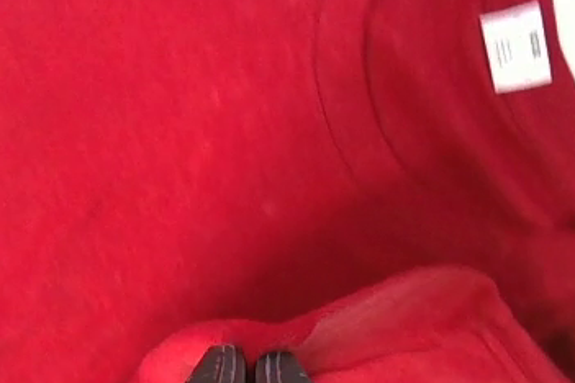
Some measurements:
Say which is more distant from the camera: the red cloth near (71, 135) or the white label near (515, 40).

When the red cloth near (71, 135) and the white label near (515, 40) are compared by camera distance, the farther is the red cloth.

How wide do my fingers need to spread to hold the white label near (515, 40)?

To grasp the white label near (515, 40), the gripper must open about 0.9 inches.

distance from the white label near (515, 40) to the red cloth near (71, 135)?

As the crow flies, the white label near (515, 40) to the red cloth near (71, 135) is 7.2 inches.

